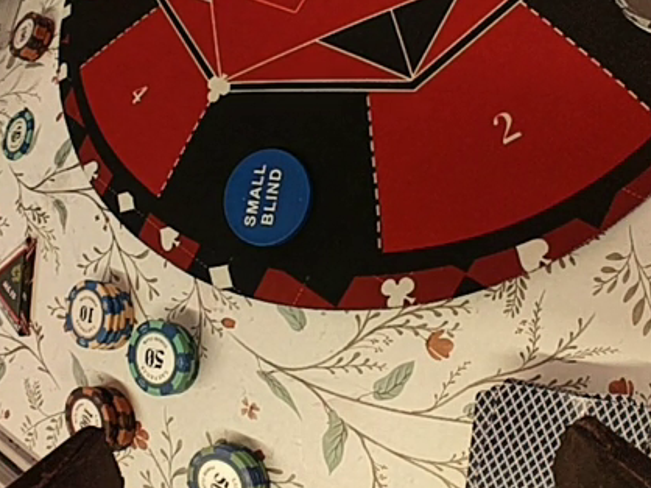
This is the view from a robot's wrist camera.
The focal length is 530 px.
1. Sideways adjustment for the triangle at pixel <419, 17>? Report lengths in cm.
Right: 4.3cm
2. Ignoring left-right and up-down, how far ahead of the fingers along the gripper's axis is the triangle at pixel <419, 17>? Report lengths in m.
0.200m
